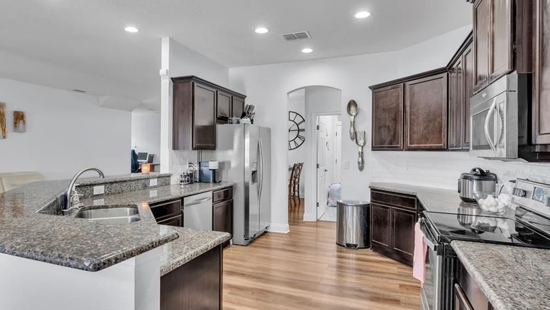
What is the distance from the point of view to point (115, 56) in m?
4.65

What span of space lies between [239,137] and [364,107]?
1.90m

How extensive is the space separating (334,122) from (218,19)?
4.92 metres

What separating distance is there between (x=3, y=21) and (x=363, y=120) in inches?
181

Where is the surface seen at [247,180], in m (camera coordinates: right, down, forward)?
(-0.39, 0.36, 4.51)

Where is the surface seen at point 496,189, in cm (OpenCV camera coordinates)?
(181, 28, 280)

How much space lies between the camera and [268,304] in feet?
8.94

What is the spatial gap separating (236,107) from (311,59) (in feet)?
4.54

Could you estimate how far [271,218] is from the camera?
523 cm

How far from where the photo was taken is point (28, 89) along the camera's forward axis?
19.8 ft

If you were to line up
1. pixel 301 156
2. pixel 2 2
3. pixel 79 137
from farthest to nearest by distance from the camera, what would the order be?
pixel 301 156, pixel 79 137, pixel 2 2

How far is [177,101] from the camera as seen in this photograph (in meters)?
4.05

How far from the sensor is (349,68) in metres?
4.92

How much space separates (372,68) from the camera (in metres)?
4.81

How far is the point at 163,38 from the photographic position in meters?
3.94

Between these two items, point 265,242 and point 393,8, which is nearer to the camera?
point 393,8

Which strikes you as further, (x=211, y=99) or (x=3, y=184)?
(x=3, y=184)

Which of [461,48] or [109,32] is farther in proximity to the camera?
[109,32]

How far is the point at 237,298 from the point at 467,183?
219 cm

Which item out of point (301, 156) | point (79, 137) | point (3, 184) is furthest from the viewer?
point (301, 156)

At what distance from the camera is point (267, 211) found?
5.09 metres

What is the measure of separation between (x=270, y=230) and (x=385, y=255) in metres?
1.85

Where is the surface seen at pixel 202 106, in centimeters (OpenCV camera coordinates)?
(-97, -65, 420)
